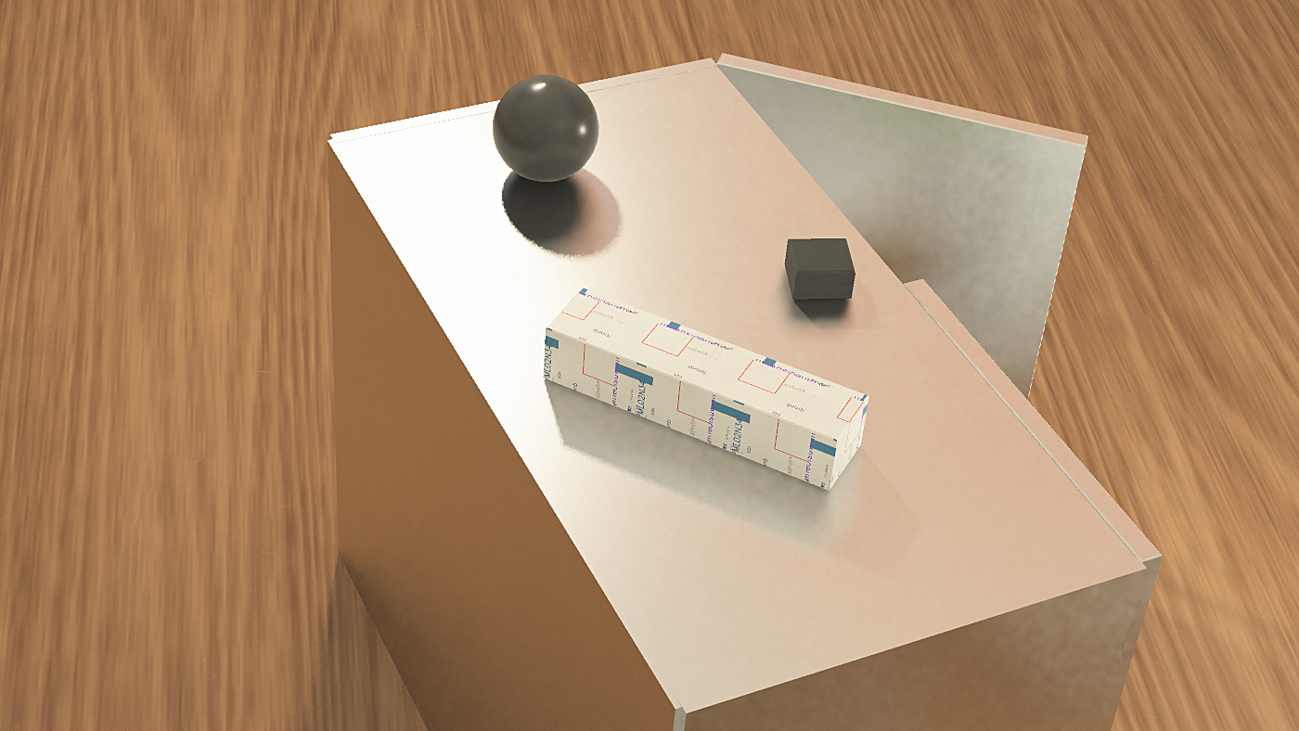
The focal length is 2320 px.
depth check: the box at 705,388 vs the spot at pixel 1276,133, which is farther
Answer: The spot at pixel 1276,133
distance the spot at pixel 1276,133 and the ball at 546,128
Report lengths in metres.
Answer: Approx. 1.1 metres
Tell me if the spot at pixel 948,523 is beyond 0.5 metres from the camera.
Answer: Yes
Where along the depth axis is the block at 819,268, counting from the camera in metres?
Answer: Approx. 1.4 metres
